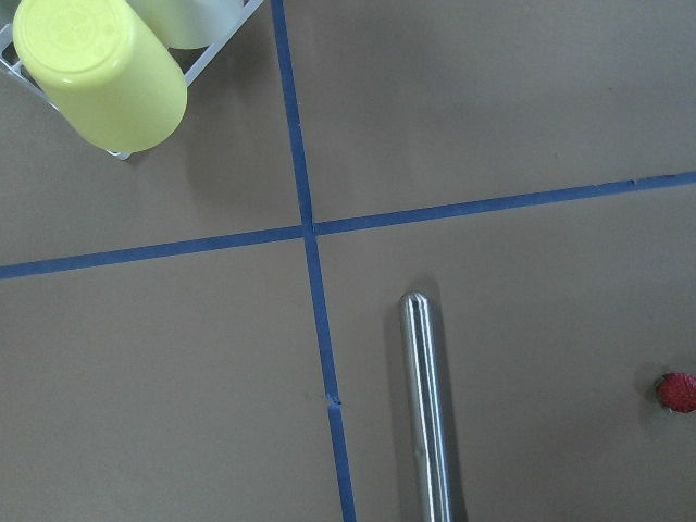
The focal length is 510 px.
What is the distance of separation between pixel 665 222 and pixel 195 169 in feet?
1.238

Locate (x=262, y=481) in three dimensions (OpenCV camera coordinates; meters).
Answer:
(-0.066, 0.167, 0.388)

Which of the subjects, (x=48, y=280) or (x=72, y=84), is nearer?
(x=72, y=84)

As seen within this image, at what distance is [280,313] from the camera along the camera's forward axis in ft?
1.289

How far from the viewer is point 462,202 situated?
40.2 centimetres

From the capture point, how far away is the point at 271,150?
0.397m

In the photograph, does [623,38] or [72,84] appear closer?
[72,84]

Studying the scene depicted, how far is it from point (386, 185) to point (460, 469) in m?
0.229

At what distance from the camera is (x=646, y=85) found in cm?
41.1

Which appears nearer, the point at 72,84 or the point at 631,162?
the point at 72,84

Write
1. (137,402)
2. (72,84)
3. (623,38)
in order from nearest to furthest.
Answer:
(72,84) < (137,402) < (623,38)

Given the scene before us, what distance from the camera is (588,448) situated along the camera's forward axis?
398mm

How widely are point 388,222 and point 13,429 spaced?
0.328 meters

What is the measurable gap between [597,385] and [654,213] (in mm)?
146

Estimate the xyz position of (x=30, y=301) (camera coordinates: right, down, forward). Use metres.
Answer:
(-0.243, 0.029, 0.386)

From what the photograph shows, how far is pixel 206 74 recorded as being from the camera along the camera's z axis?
398 millimetres

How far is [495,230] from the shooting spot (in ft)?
1.319

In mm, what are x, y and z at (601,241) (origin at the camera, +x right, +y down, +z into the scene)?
(203, -18, 405)

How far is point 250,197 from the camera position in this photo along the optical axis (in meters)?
0.396

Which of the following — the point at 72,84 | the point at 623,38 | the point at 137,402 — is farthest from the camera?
the point at 623,38

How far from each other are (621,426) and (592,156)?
0.713 feet

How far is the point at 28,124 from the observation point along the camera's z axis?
391mm

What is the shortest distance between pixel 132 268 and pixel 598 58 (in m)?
0.408
